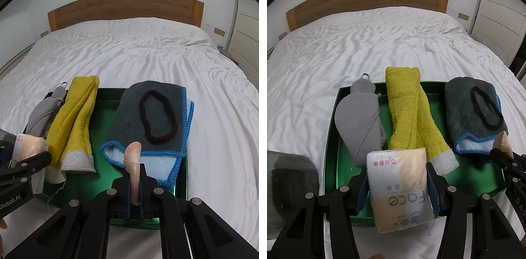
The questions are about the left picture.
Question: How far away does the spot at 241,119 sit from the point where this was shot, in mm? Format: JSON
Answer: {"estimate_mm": 182}

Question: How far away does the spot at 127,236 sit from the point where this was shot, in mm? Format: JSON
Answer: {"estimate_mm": 100}

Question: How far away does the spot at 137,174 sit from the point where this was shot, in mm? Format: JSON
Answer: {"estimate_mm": 96}

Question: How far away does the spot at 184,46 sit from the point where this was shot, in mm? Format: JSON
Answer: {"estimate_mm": 481}

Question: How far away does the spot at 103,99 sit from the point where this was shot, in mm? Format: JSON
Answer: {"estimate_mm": 219}

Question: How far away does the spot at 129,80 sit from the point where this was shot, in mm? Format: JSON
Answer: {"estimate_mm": 250}

